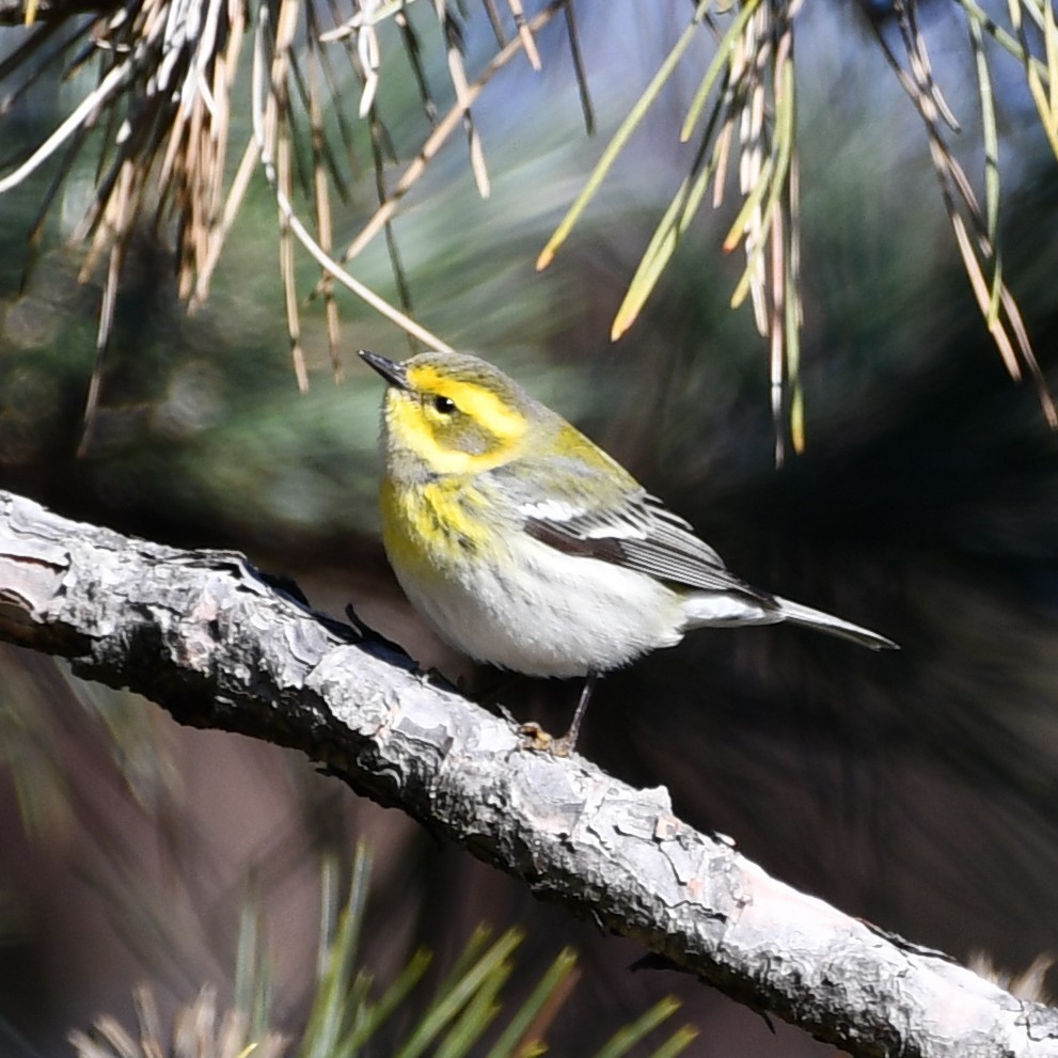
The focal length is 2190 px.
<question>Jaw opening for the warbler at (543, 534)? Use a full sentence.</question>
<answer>Edge to edge, the warbler at (543, 534) spans 4.8 centimeters.</answer>
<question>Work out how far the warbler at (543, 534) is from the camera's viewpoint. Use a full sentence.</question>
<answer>From the viewpoint of this photo, the warbler at (543, 534) is 44.8 centimeters away.</answer>
